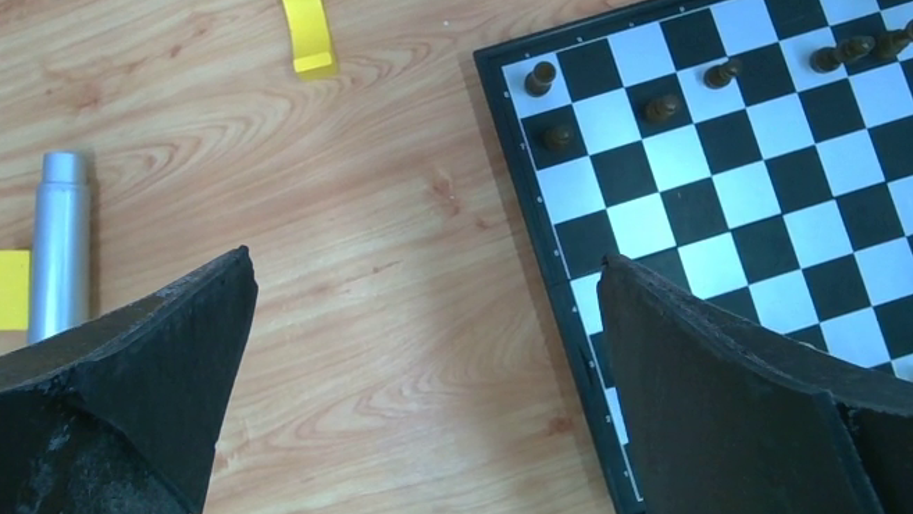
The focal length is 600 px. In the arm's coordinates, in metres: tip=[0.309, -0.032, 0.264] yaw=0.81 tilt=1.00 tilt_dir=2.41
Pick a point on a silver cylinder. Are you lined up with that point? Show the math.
Silver cylinder: pixel (59, 285)
Going straight down, the gripper lands at: (442, 261)
Offset right in the picture ≈ -0.238 m
Offset up in the picture ≈ -0.020 m
Picture right, in the arm's axes = (cos(yaw), sin(yaw)) = (cos(0.81), sin(0.81)) = (0.689, 0.724)
Picture up, in the arm's axes = (-sin(yaw), cos(yaw)) = (-0.724, 0.689)
Move = offset right × picture right + offset up × picture up = -0.238 × (0.689, 0.724) + (-0.020) × (-0.724, 0.689) = (-0.150, -0.186) m
Goal = tip + move = (0.309, -0.032) + (-0.150, -0.186) = (0.159, -0.218) m
Distance to move = √((-0.150)² + (-0.186)²) = 0.239 m
Lined up (within 0.02 m)? 0.239 ≥ 0.02, so no
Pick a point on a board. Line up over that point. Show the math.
Board: pixel (808, 197)
Going straight down, the gripper lands at: (442, 261)
Offset right in the picture ≈ 0.233 m
Offset up in the picture ≈ 0.042 m
Picture right, in the arm's axes = (cos(yaw), sin(yaw)) = (cos(0.81), sin(0.81)) = (0.689, 0.724)
Picture up, in the arm's axes = (-sin(yaw), cos(yaw)) = (-0.724, 0.689)
Move = offset right × picture right + offset up × picture up = 0.233 × (0.689, 0.724) + 0.042 × (-0.724, 0.689) = (0.130, 0.198) m
Goal = tip + move = (0.309, -0.032) + (0.130, 0.198) = (0.439, 0.166) m
Distance to move = √(0.130² + 0.198²) = 0.237 m
Already lined up (within 0.02 m)? 0.237 ≥ 0.02, so no
